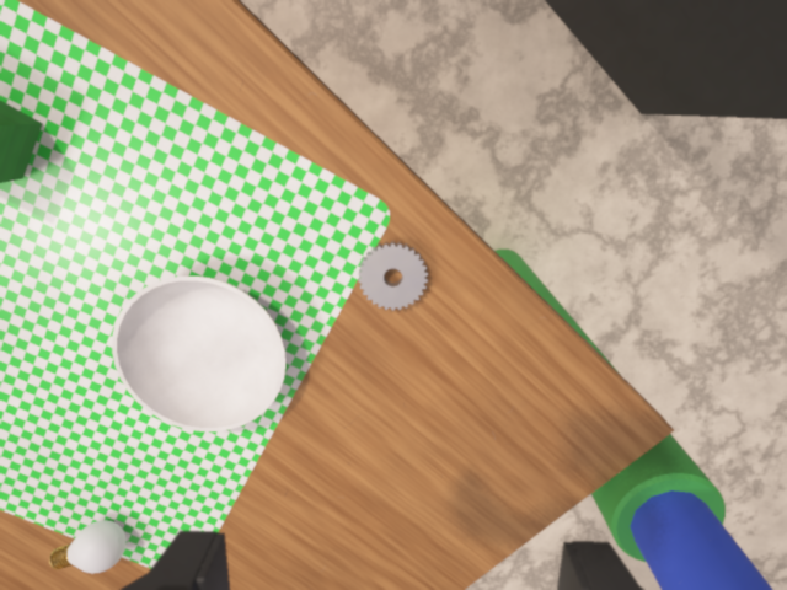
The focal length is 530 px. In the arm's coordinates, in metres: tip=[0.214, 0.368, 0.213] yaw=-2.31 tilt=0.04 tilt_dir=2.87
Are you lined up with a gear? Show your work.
Gear: pixel (395, 261)
Spot straight below the gripper: (393, 271)
Gap right in the image ≈ 0.001 m
Gap up in the image ≈ 0.011 m
Image right, in the arm's axes = (cos(yaw), sin(yaw)) = (cos(-2.31), sin(-2.31)) = (-0.674, -0.739)
Image up, in the arm's axes = (-sin(yaw), cos(yaw)) = (0.739, -0.674)
Move = gap right × image right + gap up × image up = 0.001 × (-0.674, -0.739) + 0.011 × (0.739, -0.674) = (0.007, -0.008) m
New position = tip + move = (0.214, 0.368) + (0.007, -0.008) = (0.221, 0.360) m
Length of the move = √(0.007² + (-0.008)²) = 0.011 m
Lined up (within 0.02 m)? 0.011 < 0.02, so yes
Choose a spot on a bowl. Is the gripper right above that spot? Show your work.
Bowl: pixel (198, 353)
Spot straight below the gripper: (393, 271)
Gap right in the image ≈ -0.141 m
Gap up in the image ≈ -0.065 m
Image right, in the arm's axes = (cos(yaw), sin(yaw)) = (cos(-2.31), sin(-2.31)) = (-0.674, -0.739)
Image up, in the arm's axes = (-sin(yaw), cos(yaw)) = (0.739, -0.674)
Move = gap right × image right + gap up × image up = -0.141 × (-0.674, -0.739) + (-0.065) × (0.739, -0.674) = (0.047, 0.148) m
New position = tip + move = (0.214, 0.368) + (0.047, 0.148) = (0.261, 0.516) m
Length of the move = √(0.047² + 0.148²) = 0.155 m
Lined up (within 0.02 m)? 0.155 ≥ 0.02, so no
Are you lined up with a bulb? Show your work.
Bulb: pixel (92, 548)
Spot straight below the gripper: (393, 271)
Gap right in the image ≈ -0.228 m
Gap up in the image ≈ -0.220 m
Image right, in the arm's axes = (cos(yaw), sin(yaw)) = (cos(-2.31), sin(-2.31)) = (-0.674, -0.739)
Image up, in the arm's axes = (-sin(yaw), cos(yaw)) = (0.739, -0.674)
Move = gap right × image right + gap up × image up = -0.228 × (-0.674, -0.739) + (-0.220) × (0.739, -0.674) = (-0.009, 0.317) m
New position = tip + move = (0.214, 0.368) + (-0.009, 0.317) = (0.205, 0.685) m
Length of the move = √((-0.009)² + 0.317²) = 0.317 m
Lined up (within 0.02 m)? 0.317 ≥ 0.02, so no
